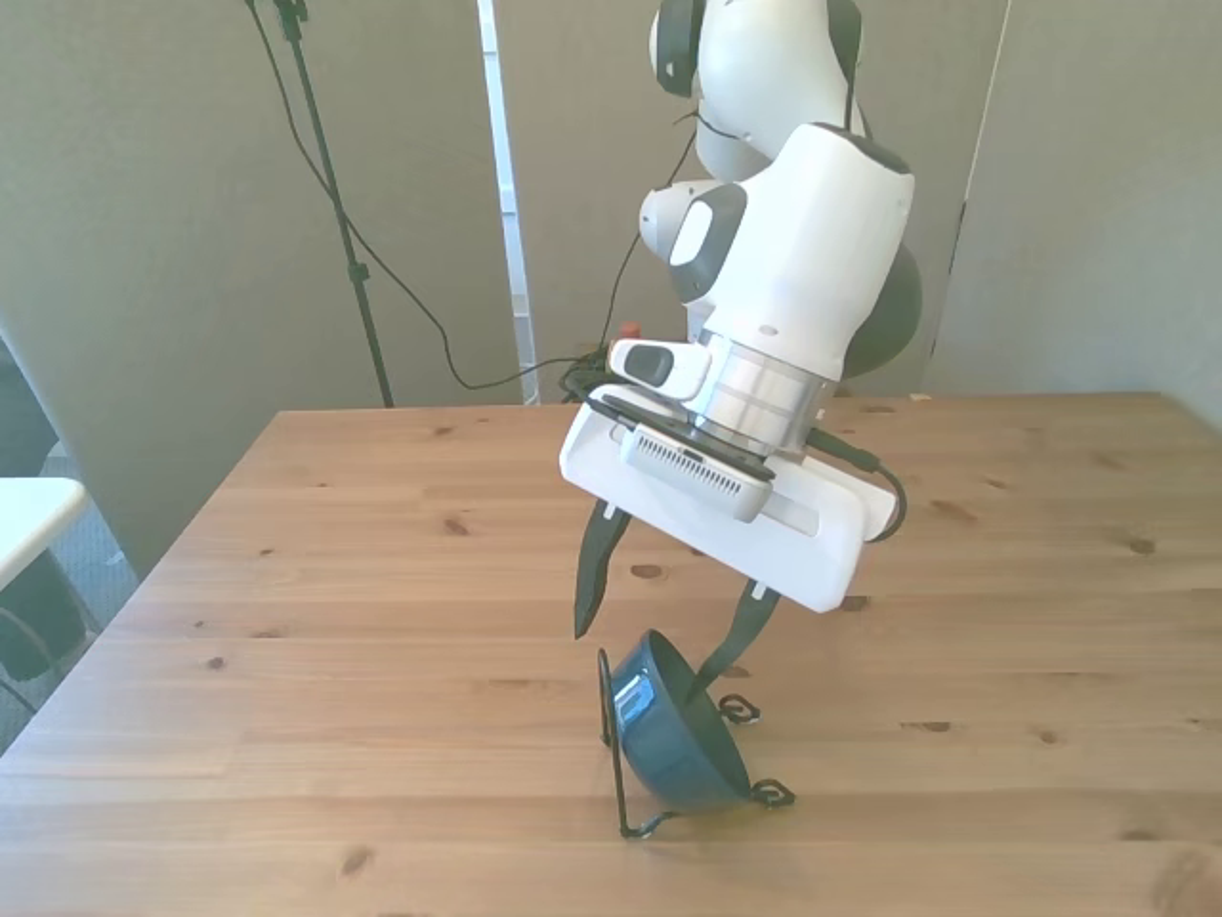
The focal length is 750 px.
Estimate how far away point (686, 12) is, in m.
0.717
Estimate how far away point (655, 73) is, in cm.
78.0
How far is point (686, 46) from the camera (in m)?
0.726
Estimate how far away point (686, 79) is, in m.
0.764
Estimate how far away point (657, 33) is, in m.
0.749
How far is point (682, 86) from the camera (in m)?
0.777
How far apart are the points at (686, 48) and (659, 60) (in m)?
0.041
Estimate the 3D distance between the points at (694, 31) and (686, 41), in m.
0.017
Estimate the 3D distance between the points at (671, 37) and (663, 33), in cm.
1.1
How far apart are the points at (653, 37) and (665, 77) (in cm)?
3.9
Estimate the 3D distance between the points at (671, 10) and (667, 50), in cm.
3.5
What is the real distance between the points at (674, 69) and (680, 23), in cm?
4.2
